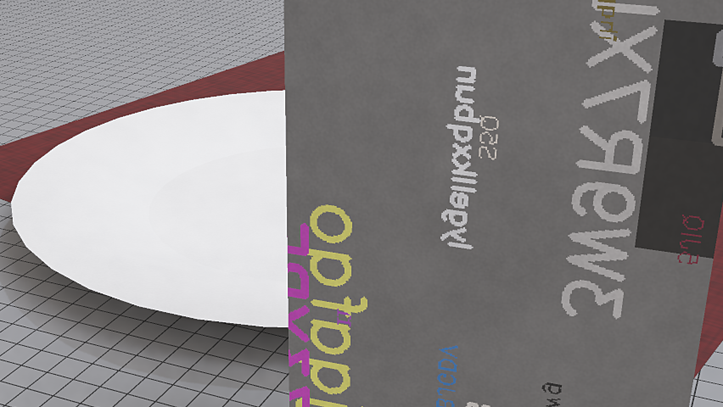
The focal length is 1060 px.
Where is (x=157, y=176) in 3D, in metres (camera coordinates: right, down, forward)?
(-0.097, -0.013, 0.503)

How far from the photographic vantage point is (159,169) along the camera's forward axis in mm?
510

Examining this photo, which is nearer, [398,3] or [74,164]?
[398,3]

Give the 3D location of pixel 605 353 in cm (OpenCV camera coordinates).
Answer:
(5.3, 3.3, 23.1)

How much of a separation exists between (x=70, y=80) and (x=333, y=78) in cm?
47.2

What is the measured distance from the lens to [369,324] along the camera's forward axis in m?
0.247

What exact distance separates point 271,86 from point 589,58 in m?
0.461

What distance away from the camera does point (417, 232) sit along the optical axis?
23.4cm

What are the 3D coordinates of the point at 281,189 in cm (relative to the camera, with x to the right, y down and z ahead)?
(-3.7, -0.7, 49.6)

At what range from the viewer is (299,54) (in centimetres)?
22.7

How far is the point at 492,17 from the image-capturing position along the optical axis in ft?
0.692

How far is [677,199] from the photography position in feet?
0.700

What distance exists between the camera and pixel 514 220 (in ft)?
0.742

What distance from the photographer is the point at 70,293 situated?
40.8 cm

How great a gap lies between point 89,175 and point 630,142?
327mm

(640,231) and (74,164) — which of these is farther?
(74,164)

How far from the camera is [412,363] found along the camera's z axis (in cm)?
24.8

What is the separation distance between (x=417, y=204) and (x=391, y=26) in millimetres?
40

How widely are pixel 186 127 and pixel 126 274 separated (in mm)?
167
